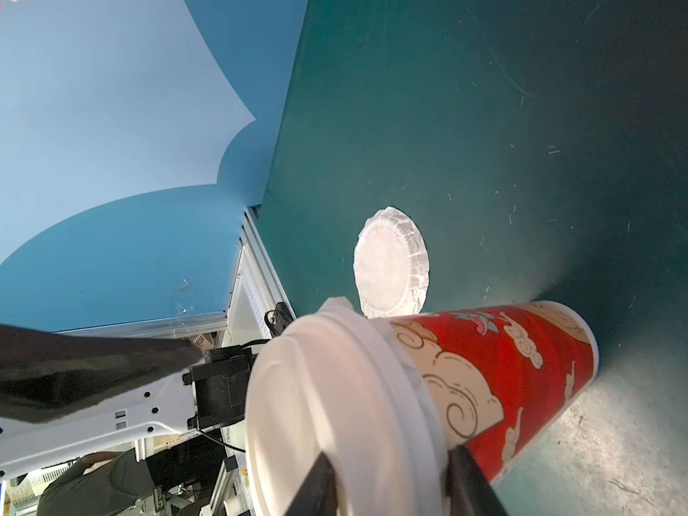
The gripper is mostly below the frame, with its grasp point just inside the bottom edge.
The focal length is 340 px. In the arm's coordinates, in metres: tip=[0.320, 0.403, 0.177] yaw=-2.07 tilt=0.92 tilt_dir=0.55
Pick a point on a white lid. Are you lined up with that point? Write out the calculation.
White lid: pixel (310, 405)
Spot straight below the gripper: (578, 371)
Error right in the image: about -0.008 m
Error up in the image: about 0.021 m (measured parallel to the ground, though from here the point appears below the landing spot)
Image right, in the arm's axes = (cos(yaw), sin(yaw)) = (cos(-2.07), sin(-2.07)) = (-0.479, -0.878)
Image up, in the arm's axes = (-sin(yaw), cos(yaw)) = (0.878, -0.479)
Move = error right * image right + error up * image up = -0.008 * (-0.479, -0.878) + 0.021 * (0.878, -0.479) = (0.022, -0.003) m
Target = tip + move = (0.320, 0.403) + (0.022, -0.003) = (0.342, 0.400) m
Distance to move = sqrt(0.022^2 + (-0.003)^2) = 0.022 m
Lined up (within 0.02 m)? 0.022 >= 0.02, so no
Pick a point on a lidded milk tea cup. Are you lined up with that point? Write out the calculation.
Lidded milk tea cup: pixel (518, 372)
Spot straight below the gripper: (578, 371)
Error right in the image: about 0.007 m (measured parallel to the ground, though from here the point appears left of the landing spot)
Error up in the image: about 0.018 m
Image right, in the arm's axes = (cos(yaw), sin(yaw)) = (cos(-2.07), sin(-2.07)) = (-0.479, -0.878)
Image up, in the arm's axes = (-sin(yaw), cos(yaw)) = (0.878, -0.479)
Move = error right * image right + error up * image up = 0.007 * (-0.479, -0.878) + 0.018 * (0.878, -0.479) = (0.012, -0.015) m
Target = tip + move = (0.320, 0.403) + (0.012, -0.015) = (0.332, 0.388) m
Distance to move = sqrt(0.012^2 + (-0.015)^2) = 0.019 m
Lined up (within 0.02 m)? 0.019 < 0.02, so yes
